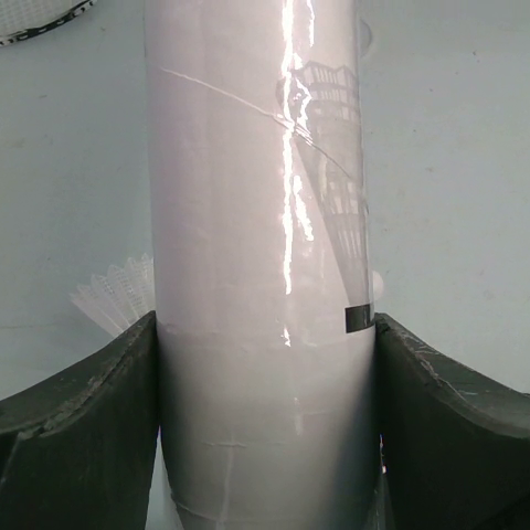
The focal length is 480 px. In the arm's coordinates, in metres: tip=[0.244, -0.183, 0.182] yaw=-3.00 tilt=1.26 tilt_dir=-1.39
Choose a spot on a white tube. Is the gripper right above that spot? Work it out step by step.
White tube: at (265, 328)
Where the gripper would land: (271, 323)
Gap right in the image ~ 0.004 m
Gap up in the image ~ -0.012 m
Image right, in the arm's axes = (cos(yaw), sin(yaw)) = (cos(-3.00), sin(-3.00)) = (-0.990, -0.141)
Image up, in the arm's axes = (-sin(yaw), cos(yaw)) = (0.141, -0.990)
Move = gap right * image right + gap up * image up = 0.004 * (-0.990, -0.141) + (-0.012) * (0.141, -0.990) = (-0.006, 0.011) m
Target = tip + move = (0.244, -0.183) + (-0.006, 0.011) = (0.238, -0.172) m
Distance to move = sqrt((-0.006)**2 + 0.011**2) = 0.013 m
Lined up (within 0.02 m)? 0.013 < 0.02, so yes
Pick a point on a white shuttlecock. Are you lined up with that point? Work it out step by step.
White shuttlecock: at (113, 300)
Where the gripper would land: (271, 323)
Gap right in the image ~ -0.121 m
Gap up in the image ~ 0.054 m
Image right, in the arm's axes = (cos(yaw), sin(yaw)) = (cos(-3.00), sin(-3.00)) = (-0.990, -0.141)
Image up, in the arm's axes = (-sin(yaw), cos(yaw)) = (0.141, -0.990)
Move = gap right * image right + gap up * image up = -0.121 * (-0.990, -0.141) + 0.054 * (0.141, -0.990) = (0.127, -0.036) m
Target = tip + move = (0.244, -0.183) + (0.127, -0.036) = (0.371, -0.219) m
Distance to move = sqrt(0.127**2 + (-0.036)**2) = 0.132 m
Lined up (within 0.02 m)? 0.132 >= 0.02, so no
